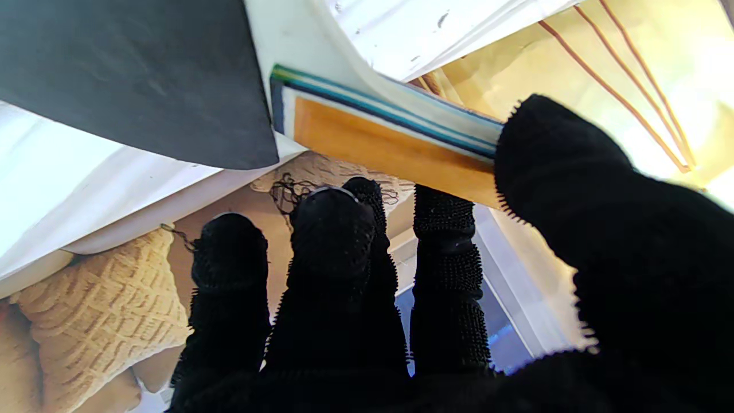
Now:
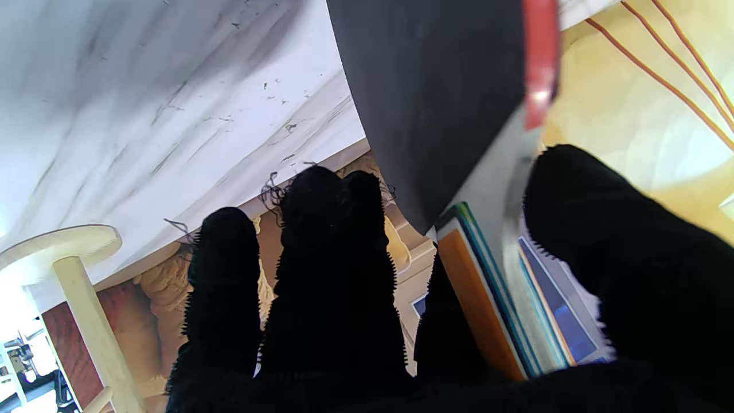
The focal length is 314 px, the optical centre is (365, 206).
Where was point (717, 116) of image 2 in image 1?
[662, 129]
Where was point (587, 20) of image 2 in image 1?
[540, 23]
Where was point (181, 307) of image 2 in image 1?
[71, 331]
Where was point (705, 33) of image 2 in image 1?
[654, 45]
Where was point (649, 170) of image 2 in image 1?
hidden
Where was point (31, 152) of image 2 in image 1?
out of view
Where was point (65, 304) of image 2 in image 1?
out of view
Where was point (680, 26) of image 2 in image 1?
[631, 36]
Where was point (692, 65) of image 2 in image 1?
[640, 77]
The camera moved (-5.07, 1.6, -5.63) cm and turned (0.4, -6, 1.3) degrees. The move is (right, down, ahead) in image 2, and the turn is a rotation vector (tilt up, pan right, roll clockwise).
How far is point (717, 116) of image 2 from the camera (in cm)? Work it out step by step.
Match in image 1: (662, 129)
Lens distortion: too large to triangulate
Depth ≈ 55.9 cm
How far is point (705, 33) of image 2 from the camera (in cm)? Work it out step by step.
Match in image 1: (654, 45)
Lens distortion: too large to triangulate
Depth ≈ 59.1 cm
